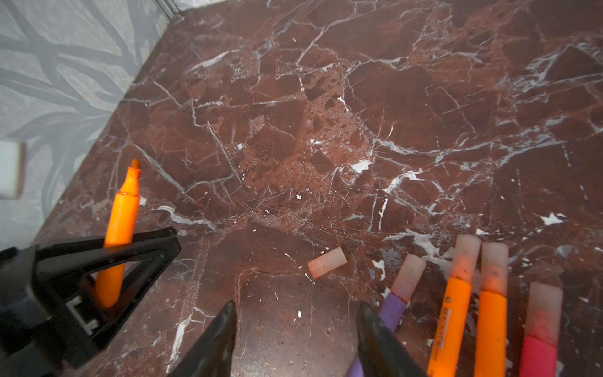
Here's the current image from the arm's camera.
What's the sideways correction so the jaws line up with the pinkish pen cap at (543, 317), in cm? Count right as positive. +17.4
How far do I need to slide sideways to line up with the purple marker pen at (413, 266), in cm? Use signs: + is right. +10.4
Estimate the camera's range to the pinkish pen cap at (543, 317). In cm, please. 14.6
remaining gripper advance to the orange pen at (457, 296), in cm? 4.8
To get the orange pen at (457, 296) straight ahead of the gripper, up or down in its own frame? down
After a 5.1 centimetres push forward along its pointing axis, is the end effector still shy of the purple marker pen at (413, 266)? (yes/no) yes
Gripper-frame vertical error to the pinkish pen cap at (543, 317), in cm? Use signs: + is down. +5.1
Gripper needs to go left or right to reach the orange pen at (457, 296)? right
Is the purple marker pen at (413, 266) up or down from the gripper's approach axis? down
